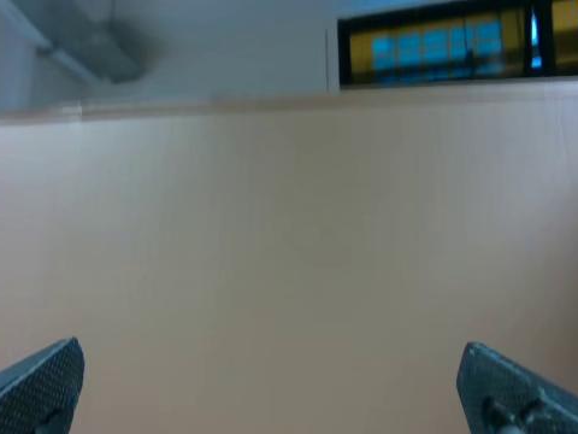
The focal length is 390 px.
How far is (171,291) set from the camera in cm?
62.0

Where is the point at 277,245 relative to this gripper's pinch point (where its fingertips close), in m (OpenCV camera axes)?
(-0.013, 0.008, 0.495)

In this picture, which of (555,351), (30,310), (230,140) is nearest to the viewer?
(555,351)

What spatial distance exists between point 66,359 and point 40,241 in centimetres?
70.7

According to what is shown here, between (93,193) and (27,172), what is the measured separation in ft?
0.48

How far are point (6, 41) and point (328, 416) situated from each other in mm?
2501

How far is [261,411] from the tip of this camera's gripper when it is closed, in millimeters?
543

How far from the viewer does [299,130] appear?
59.3cm

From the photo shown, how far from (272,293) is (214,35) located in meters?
1.70

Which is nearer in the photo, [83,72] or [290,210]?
[290,210]

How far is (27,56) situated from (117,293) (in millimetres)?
2043

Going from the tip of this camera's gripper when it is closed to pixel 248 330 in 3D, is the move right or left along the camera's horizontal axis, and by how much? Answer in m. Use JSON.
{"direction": "left", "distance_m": 0.057}

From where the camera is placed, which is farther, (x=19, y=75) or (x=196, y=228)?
(x=19, y=75)

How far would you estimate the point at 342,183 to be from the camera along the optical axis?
0.57 meters

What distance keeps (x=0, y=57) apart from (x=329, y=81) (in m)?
1.79

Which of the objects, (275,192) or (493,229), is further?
(275,192)

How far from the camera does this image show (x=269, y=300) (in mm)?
587

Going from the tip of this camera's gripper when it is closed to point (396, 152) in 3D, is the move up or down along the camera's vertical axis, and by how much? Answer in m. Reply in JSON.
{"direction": "up", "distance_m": 0.126}

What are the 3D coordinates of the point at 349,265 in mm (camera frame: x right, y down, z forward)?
(87, 70, 566)

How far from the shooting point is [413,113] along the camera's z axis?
1.837 ft

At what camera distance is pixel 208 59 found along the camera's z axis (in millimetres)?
1920

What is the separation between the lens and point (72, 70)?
196.7 centimetres

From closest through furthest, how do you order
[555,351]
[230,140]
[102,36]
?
[555,351] < [230,140] < [102,36]

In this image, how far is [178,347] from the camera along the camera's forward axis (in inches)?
24.07

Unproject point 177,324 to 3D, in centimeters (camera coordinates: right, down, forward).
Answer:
(-17.8, 17.2, 61.4)

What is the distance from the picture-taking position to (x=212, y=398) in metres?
0.59

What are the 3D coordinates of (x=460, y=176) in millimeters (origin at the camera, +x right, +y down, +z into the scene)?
(233, -55, 541)
